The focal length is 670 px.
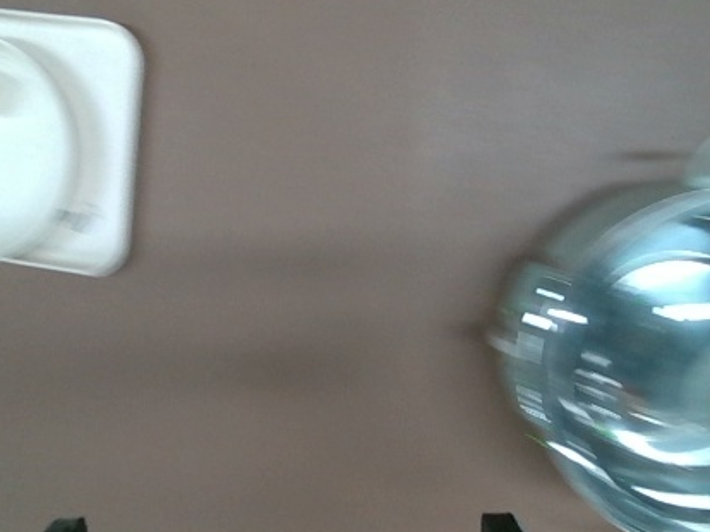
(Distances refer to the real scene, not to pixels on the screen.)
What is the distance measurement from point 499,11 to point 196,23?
0.246 m

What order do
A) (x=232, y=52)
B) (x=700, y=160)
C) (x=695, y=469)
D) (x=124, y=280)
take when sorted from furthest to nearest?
(x=124, y=280) → (x=232, y=52) → (x=700, y=160) → (x=695, y=469)

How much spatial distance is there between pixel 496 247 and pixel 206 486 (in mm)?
342

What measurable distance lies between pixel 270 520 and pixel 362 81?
0.400 m

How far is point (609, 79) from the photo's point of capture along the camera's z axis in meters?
0.520

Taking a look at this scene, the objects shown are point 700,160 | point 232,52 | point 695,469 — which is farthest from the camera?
point 232,52

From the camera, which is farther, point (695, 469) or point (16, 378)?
point (16, 378)

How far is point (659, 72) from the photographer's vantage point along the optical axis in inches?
20.30

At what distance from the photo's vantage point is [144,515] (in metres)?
0.621

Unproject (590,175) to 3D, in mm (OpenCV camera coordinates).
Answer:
(186, -71, 531)

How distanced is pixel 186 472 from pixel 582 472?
0.357 m

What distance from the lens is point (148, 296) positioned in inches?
23.26

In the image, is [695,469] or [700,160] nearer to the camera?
[695,469]

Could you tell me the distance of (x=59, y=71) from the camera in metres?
0.567

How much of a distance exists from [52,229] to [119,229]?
64mm

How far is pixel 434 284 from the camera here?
55.9 cm

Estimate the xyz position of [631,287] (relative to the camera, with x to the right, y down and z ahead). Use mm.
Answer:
(215, 17, 523)

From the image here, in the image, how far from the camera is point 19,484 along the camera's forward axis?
632 mm

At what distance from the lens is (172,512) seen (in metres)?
0.617

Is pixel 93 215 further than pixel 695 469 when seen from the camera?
Yes

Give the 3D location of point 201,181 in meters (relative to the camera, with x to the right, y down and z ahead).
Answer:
(-0.133, -0.073, 0.571)

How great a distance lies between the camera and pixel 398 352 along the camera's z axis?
570 millimetres

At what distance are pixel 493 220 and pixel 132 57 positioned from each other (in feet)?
1.083
